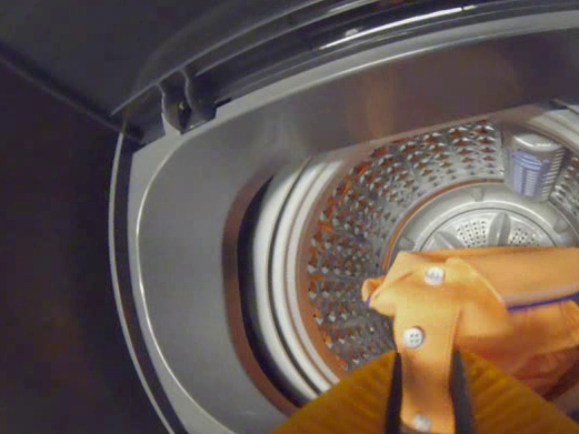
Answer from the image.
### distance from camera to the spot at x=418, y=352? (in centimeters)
14.0 cm.

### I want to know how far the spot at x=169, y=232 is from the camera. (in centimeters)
21.8 cm.

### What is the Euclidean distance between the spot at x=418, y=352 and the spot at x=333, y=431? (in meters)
0.072 m.

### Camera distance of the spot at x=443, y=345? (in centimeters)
13.6 cm.

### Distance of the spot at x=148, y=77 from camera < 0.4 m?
Yes.

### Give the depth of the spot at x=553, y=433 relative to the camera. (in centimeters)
5.7 cm.

